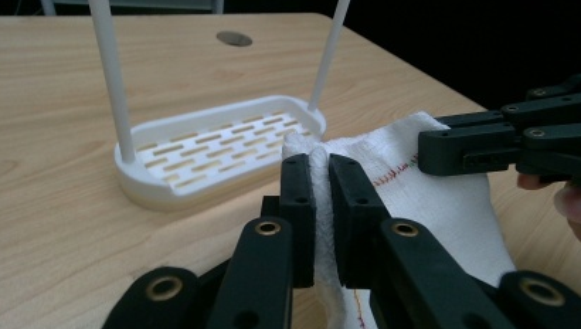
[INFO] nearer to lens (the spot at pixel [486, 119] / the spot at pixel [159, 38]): The spot at pixel [486, 119]
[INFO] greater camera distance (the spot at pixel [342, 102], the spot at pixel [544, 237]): The spot at pixel [342, 102]
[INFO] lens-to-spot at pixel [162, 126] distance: 22.2 cm
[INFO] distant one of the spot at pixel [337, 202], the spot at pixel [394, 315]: The spot at pixel [337, 202]
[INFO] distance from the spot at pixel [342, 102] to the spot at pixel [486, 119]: 20.8 cm
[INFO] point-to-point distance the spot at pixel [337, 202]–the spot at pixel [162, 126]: 17.7 cm
